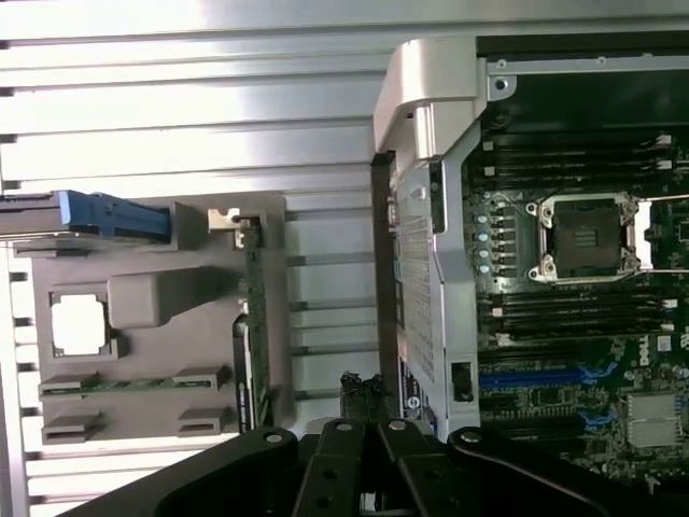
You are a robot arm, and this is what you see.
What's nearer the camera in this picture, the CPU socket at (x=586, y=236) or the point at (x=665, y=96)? The point at (x=665, y=96).
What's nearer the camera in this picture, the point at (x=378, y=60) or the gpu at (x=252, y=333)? The gpu at (x=252, y=333).
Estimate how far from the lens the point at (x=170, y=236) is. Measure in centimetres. 32.9 centimetres.
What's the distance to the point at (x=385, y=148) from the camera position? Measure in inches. 12.0 inches.
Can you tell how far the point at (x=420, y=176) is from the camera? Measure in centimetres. 22.3 centimetres.
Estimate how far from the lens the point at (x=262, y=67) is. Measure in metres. 0.367 metres.
